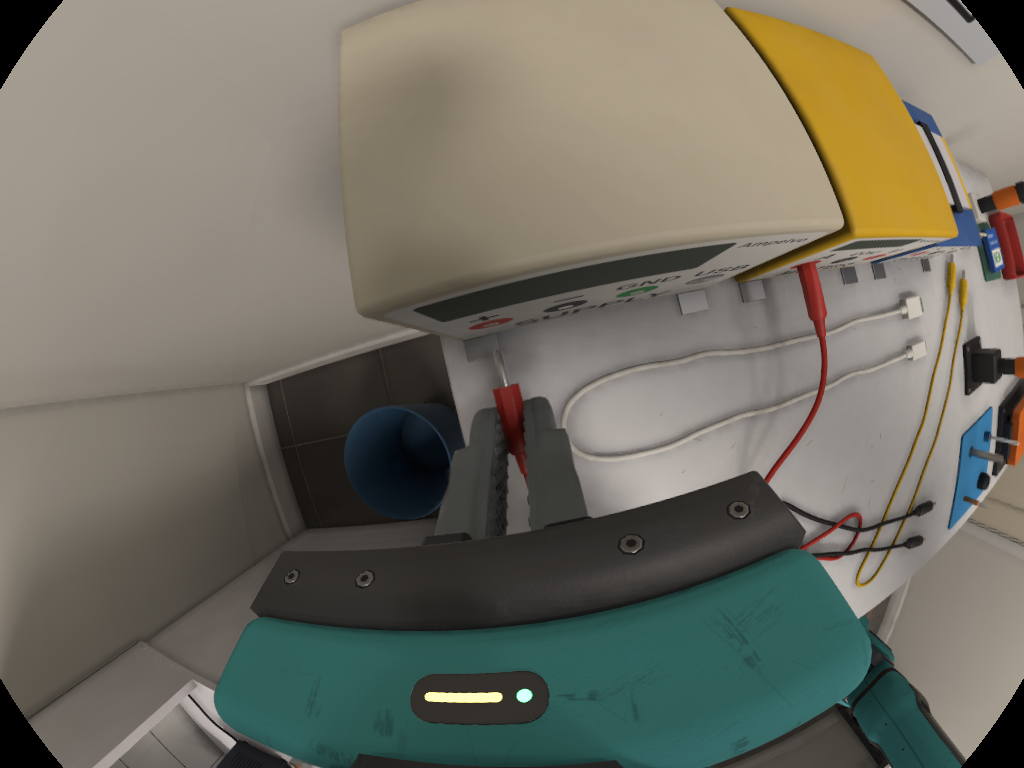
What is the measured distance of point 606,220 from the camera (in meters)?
0.072

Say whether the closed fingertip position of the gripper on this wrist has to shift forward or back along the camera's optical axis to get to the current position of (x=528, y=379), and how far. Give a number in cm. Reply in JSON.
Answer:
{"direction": "forward", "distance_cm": 3.6}

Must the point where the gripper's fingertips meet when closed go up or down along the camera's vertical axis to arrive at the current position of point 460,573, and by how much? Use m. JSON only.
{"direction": "down", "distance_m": 0.017}

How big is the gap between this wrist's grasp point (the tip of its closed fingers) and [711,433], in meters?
0.117

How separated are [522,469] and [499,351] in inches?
1.99

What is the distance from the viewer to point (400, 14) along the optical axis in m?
0.071

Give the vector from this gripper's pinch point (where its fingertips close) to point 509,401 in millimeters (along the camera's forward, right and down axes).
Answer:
(-8, -3, -10)

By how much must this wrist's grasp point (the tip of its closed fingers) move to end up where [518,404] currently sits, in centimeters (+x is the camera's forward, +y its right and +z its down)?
(-0.7, 0.1, -0.8)

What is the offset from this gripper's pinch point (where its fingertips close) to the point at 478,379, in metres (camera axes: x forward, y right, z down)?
(0.038, -0.019, -0.019)

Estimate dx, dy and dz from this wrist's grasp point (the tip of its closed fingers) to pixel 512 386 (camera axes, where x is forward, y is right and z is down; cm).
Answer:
(-0.8, -0.1, -1.6)

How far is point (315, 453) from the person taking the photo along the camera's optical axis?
102.0 cm

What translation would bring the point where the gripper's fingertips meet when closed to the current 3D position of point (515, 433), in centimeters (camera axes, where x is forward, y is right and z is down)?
(-0.8, 0.0, 0.4)

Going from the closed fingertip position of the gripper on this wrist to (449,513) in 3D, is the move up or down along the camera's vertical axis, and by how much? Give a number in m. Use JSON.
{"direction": "down", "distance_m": 0.019}

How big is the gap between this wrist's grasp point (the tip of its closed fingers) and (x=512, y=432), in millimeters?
8

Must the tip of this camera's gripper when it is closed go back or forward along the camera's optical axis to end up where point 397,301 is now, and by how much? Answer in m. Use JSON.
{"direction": "back", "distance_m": 0.074}

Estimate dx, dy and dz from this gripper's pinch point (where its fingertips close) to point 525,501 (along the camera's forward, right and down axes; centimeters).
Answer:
(4.0, 0.6, 4.9)

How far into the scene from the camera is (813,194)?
0.215ft

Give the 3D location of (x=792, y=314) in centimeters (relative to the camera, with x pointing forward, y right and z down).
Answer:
(17.2, 17.5, -4.3)
